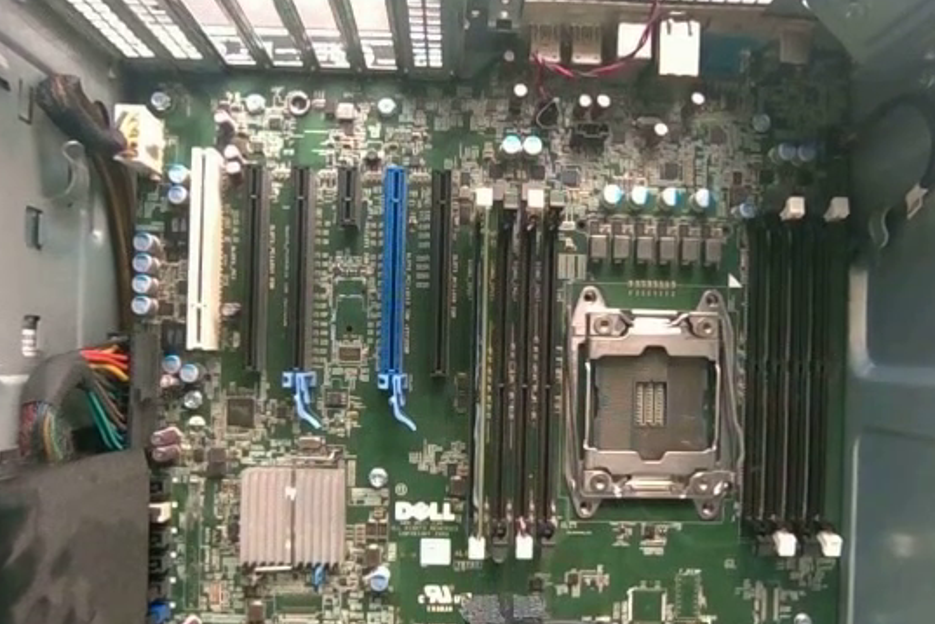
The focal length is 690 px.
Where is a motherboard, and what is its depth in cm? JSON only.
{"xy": [497, 335], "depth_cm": 30.8}
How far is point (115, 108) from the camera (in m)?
0.281
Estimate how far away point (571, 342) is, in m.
0.309
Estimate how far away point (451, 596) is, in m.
0.309
